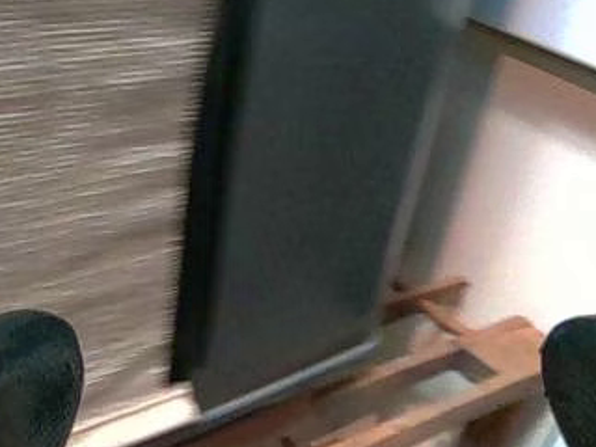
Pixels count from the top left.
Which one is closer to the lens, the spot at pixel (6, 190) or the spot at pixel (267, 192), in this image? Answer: It looks like the spot at pixel (6, 190) is nearer.
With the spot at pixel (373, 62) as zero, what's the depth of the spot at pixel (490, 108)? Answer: The spot at pixel (490, 108) is 17.0 centimeters farther back.
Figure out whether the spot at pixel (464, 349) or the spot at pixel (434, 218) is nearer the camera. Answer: Pretty sure it's the spot at pixel (464, 349).
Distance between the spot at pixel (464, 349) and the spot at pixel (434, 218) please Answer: About 10.0 centimeters.
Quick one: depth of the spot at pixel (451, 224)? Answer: Around 45.0 centimeters.
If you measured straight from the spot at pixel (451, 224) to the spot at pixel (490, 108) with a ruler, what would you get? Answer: My estimate is 7.4 centimeters.
